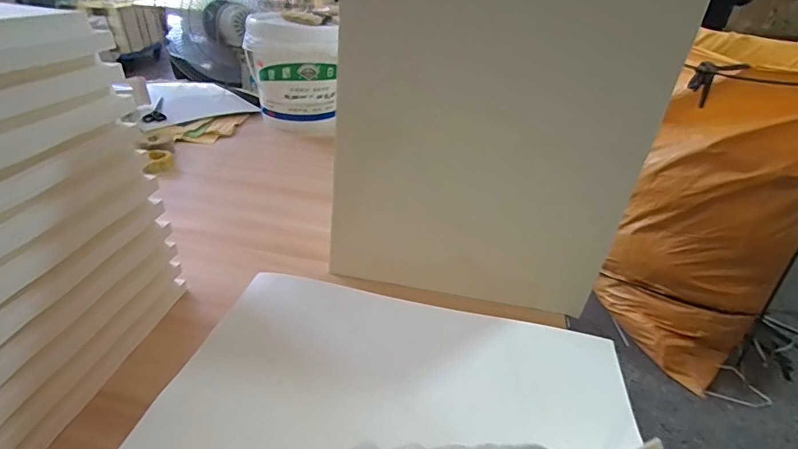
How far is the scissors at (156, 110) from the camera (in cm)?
116.9
